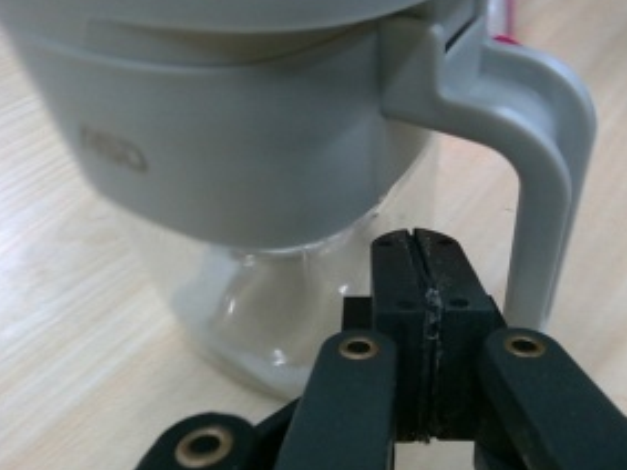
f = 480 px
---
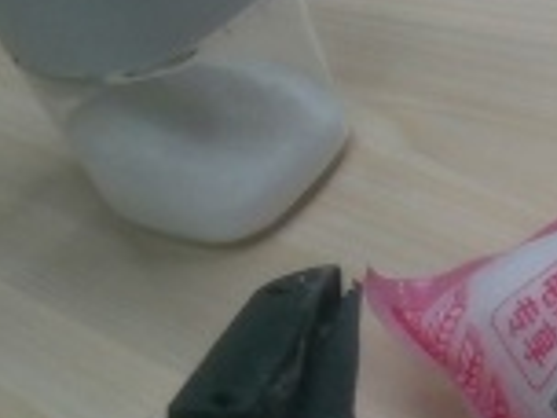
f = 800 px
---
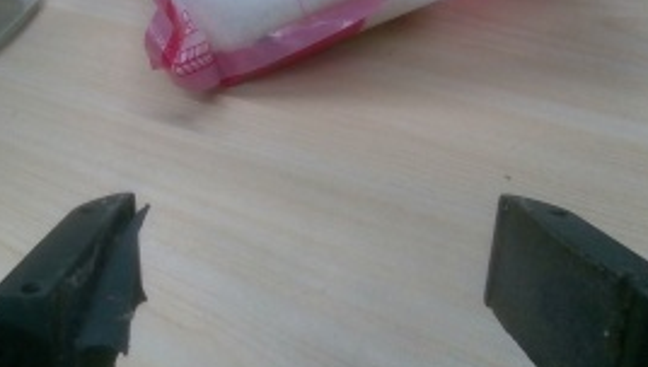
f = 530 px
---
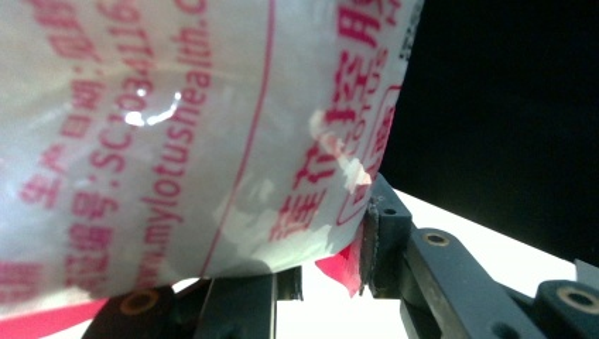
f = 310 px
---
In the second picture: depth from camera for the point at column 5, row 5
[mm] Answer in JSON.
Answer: {"value_mm": 224}
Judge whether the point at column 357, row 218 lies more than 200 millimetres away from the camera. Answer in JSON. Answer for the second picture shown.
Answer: {"value": true}
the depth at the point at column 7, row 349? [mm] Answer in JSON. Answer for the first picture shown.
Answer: {"value_mm": 167}
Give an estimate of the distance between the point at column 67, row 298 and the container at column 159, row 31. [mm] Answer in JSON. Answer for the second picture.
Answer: {"value_mm": 99}
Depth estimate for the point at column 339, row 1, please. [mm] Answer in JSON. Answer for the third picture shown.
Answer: {"value_mm": 184}
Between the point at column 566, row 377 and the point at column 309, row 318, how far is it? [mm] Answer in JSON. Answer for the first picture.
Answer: {"value_mm": 107}
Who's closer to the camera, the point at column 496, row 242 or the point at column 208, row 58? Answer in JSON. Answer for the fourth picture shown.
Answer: {"value": "point at column 208, row 58"}
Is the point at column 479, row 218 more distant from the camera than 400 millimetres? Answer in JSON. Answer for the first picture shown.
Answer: {"value": false}
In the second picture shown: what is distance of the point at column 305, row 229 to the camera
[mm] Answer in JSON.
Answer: {"value_mm": 259}
